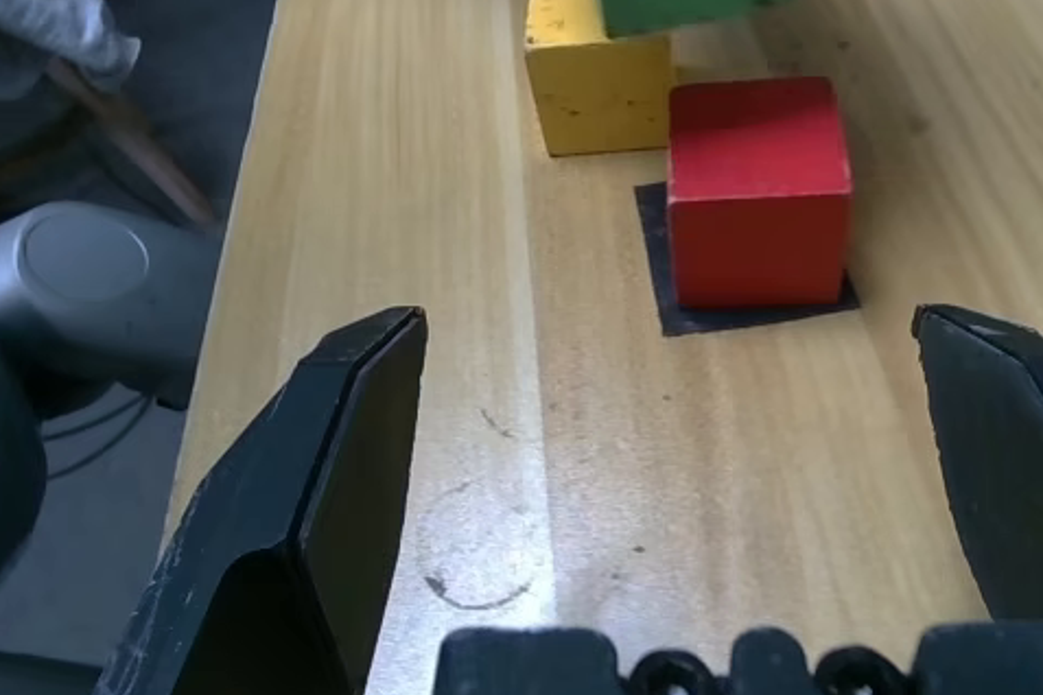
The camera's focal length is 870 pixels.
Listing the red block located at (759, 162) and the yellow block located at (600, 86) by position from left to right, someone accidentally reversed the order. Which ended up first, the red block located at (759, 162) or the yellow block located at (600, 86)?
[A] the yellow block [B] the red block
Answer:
B
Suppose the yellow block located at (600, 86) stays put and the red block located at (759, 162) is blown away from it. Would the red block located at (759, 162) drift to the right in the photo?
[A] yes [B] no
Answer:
A
